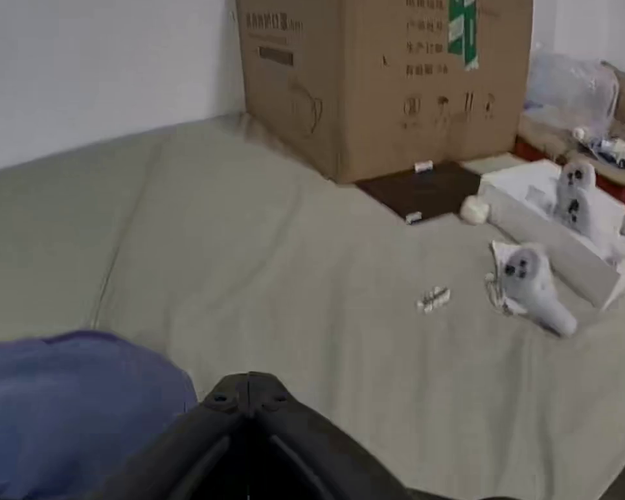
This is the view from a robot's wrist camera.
Input: Where along the depth axis is the spot at (170, 215), counting from the camera?
(A) 12.5 cm (B) 26.8 cm (C) 57.8 cm (D) 5.8 cm
Output: C
Input: How far is the spot at (173, 337) from me, looking through this camera?
(A) 37.3 cm (B) 12.4 cm (C) 21.5 cm
Output: A
Input: please estimate depth for the spot at (461, 133)
(A) 73.8 cm (B) 16.4 cm (C) 7.8 cm (D) 34.8 cm
Output: A
Input: How distant is the spot at (211, 208) from the spot at (417, 461)?
(A) 83.1 cm (B) 48.2 cm
Output: B
Input: Roughly how far is the spot at (403, 499) from the spot at (461, 133) in the actual scene?
(A) 159.9 cm (B) 80.1 cm
Output: B
